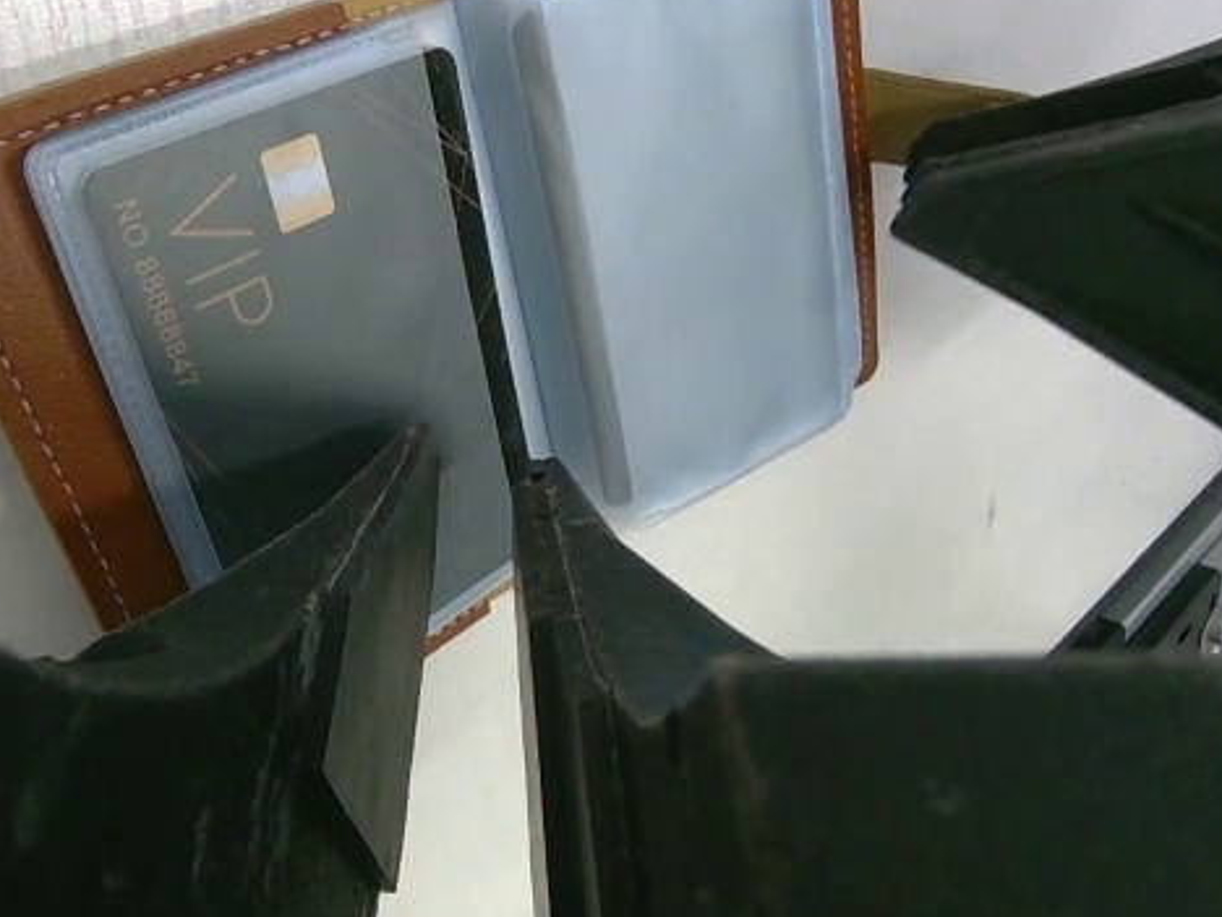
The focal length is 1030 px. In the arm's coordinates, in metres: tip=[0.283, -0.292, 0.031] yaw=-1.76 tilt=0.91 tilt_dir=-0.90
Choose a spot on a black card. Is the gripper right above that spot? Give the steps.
Black card: at (291, 312)
Spot straight below the gripper: (440, 471)
Gap right in the image ≈ -0.024 m
Gap up in the image ≈ 0.027 m
Image right, in the arm's axes = (cos(yaw), sin(yaw)) = (cos(-1.76), sin(-1.76)) = (-0.188, -0.982)
Image up, in the arm's axes = (-sin(yaw), cos(yaw)) = (0.982, -0.188)
Move = gap right × image right + gap up × image up = -0.024 × (-0.188, -0.982) + 0.027 × (0.982, -0.188) = (0.031, 0.018) m
Goal = tip + move = (0.283, -0.292) + (0.031, 0.018) = (0.314, -0.274) m
Length of the move = √(0.031² + 0.018²) = 0.036 m
Lined up (within 0.02 m)? 0.036 ≥ 0.02, so no
